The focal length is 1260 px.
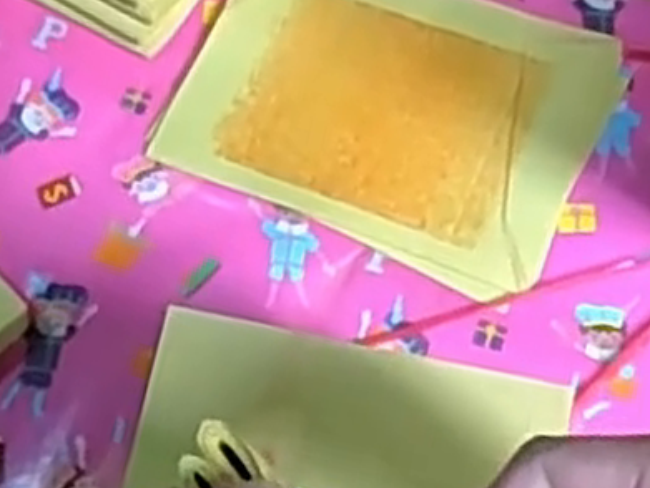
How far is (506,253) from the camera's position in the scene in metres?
0.68

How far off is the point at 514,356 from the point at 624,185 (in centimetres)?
12.0

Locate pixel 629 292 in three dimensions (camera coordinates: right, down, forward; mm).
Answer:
(163, 26, 668)

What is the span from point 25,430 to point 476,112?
302mm

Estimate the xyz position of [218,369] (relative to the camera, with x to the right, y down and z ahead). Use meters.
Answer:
(-0.041, 0.048, 0.485)

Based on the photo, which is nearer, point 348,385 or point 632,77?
point 348,385

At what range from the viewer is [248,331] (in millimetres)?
491

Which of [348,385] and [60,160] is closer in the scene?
[348,385]

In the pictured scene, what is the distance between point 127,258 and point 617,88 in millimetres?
293

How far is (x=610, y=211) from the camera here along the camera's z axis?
68.9cm

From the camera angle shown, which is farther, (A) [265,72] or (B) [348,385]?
(A) [265,72]

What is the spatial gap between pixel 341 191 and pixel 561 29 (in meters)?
0.17

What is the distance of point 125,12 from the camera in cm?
71.9

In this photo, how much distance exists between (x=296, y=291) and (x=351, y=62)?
0.14 meters

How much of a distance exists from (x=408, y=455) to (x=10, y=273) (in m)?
0.30

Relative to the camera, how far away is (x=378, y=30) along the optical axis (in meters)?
0.74

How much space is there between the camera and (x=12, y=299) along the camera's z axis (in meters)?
0.67

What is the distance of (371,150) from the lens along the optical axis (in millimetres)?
708

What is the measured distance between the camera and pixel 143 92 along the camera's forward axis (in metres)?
0.73

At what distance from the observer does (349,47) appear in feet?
2.40

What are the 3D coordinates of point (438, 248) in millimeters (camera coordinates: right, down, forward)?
(62, 2, 684)
